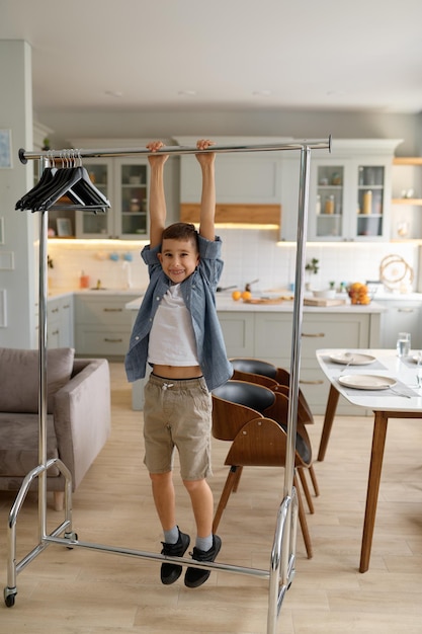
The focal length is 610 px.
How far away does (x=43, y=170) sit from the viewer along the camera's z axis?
2281 millimetres

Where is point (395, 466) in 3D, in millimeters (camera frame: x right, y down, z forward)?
(1123, 910, 3748)

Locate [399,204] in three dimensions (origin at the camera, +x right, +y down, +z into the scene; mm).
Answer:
(2094, -1256, 6840)

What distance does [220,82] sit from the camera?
571 centimetres

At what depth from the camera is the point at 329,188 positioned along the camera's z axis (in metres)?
6.76

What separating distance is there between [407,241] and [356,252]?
1.88 ft

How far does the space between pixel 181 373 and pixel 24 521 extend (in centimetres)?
130

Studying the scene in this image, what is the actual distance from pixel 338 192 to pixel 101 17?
137 inches

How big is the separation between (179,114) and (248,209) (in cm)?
140

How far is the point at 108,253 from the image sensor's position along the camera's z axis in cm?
730

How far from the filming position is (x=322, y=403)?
191 inches

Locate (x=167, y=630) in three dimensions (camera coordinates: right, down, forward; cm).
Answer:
(-15, 108, 211)

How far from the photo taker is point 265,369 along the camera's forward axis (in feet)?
11.3

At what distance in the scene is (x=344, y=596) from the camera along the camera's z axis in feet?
7.69

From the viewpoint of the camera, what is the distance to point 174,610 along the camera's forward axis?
87.9 inches

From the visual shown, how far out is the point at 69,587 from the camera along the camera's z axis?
2.37 m

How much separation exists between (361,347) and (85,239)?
12.0 ft

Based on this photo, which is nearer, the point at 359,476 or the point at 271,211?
the point at 359,476

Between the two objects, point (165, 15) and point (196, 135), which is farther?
point (196, 135)

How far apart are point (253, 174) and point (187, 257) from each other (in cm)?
468

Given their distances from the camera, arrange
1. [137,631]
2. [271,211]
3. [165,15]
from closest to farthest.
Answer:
1. [137,631]
2. [165,15]
3. [271,211]

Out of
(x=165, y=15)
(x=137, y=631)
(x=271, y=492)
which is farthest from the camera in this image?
(x=165, y=15)
